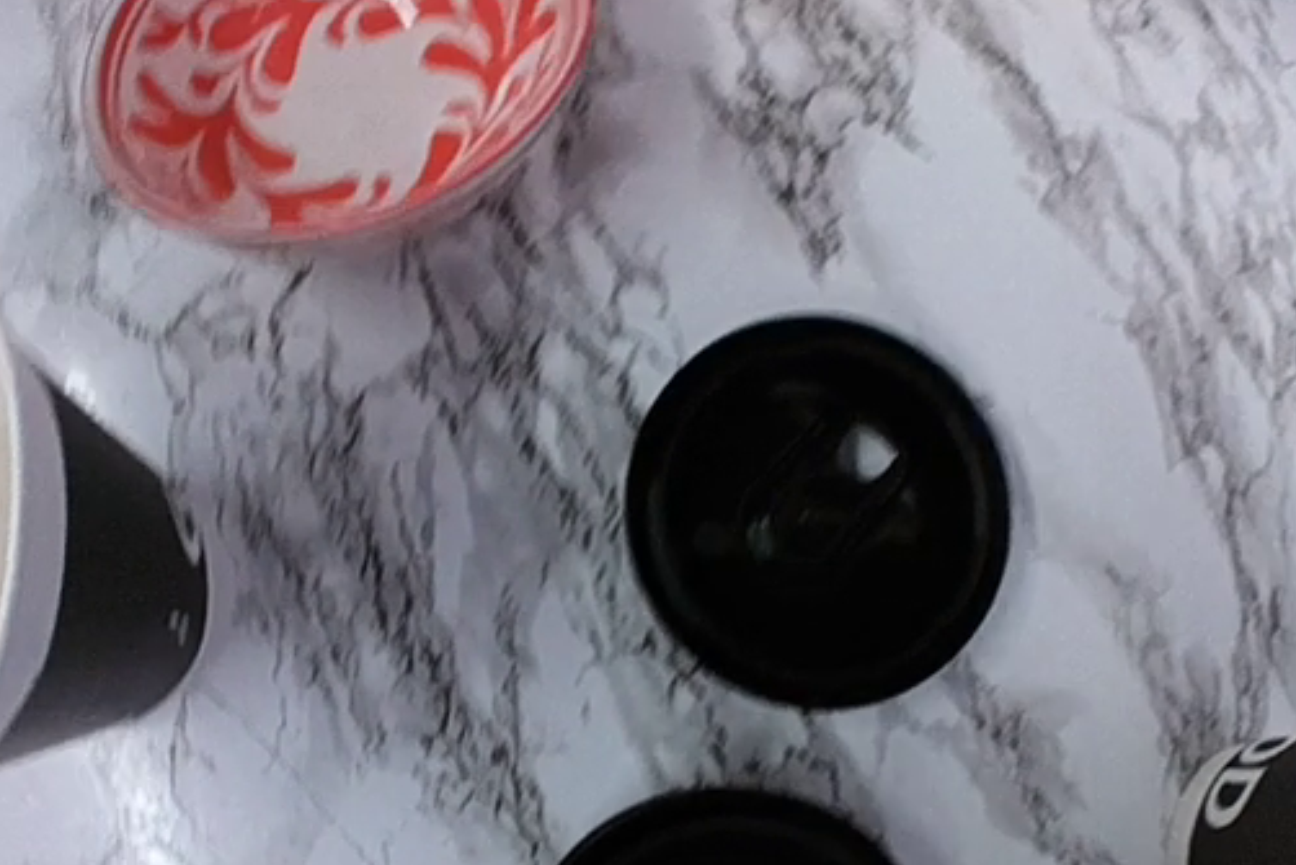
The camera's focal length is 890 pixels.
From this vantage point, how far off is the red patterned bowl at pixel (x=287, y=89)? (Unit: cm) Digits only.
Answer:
18.8
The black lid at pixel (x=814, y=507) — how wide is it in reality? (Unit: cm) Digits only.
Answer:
8.9
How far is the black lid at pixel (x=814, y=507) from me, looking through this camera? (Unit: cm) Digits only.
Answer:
21.1
